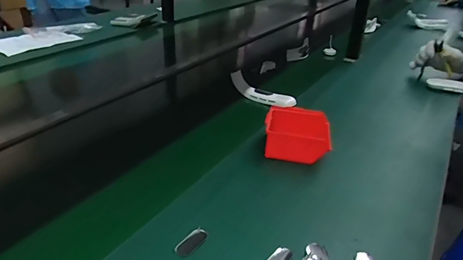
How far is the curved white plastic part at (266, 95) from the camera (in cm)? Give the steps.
Edge pixels: (230, 74), (294, 106)
True size: about 20.0 cm
Size in pixels = sqrt((294 - 230)^2 + (106 - 74)^2) = 72 px
Focal length: about 370 px
Distance from the camera = focal length * true size / size in pixels = 370 * 20.0 / 72 = 102.8 cm
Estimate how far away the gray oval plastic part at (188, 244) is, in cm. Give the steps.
Edge pixels: (177, 255), (205, 230)
True size: about 5.6 cm
Size in pixels = sqrt((205 - 177)^2 + (255 - 230)^2) = 38 px
Distance from the camera = focal length * true size / size in pixels = 370 * 5.6 / 38 = 54.5 cm
